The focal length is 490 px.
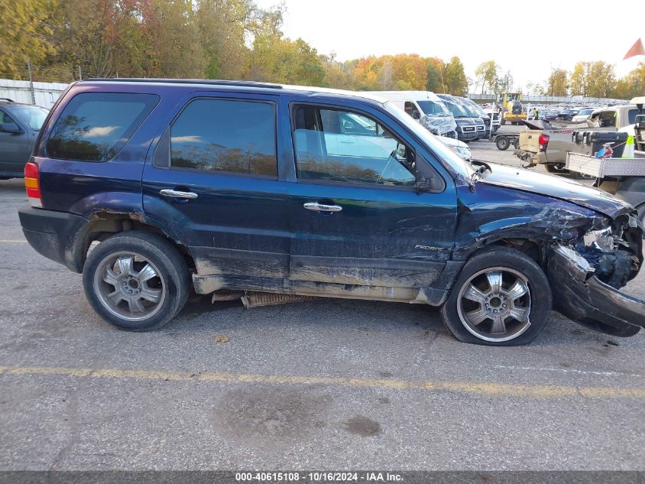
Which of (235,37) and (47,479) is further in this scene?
(235,37)

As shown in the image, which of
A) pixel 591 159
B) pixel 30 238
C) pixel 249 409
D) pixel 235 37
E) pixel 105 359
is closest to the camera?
pixel 249 409

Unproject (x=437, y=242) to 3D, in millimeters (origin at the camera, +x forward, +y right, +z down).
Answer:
(3808, 888, 6)

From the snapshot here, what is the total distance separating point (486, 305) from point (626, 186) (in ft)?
15.3

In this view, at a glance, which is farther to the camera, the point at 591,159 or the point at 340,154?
the point at 591,159

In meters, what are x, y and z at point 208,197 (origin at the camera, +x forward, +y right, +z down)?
(3.89, -0.90, -0.35)

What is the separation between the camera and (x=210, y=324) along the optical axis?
14.1 ft

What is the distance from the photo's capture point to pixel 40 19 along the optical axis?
1740 cm

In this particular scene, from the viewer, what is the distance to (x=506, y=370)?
361cm

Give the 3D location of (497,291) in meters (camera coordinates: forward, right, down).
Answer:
(3.87, 1.37, 0.39)

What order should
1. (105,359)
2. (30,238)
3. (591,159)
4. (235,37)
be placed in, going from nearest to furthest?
(105,359) → (30,238) → (591,159) → (235,37)

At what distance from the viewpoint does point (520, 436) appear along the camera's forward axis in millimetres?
2861

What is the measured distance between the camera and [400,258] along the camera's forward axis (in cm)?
387

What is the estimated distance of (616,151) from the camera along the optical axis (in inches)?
370

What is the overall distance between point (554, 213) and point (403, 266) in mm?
1208

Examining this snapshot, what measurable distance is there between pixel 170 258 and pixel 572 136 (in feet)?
38.4

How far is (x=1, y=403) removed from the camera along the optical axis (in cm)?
309

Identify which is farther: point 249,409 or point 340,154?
point 340,154

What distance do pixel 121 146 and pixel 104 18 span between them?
96.4 feet

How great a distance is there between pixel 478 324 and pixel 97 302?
3.16 metres

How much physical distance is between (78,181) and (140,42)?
31073 mm

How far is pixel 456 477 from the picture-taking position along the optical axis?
253 centimetres

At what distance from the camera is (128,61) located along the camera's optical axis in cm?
3134
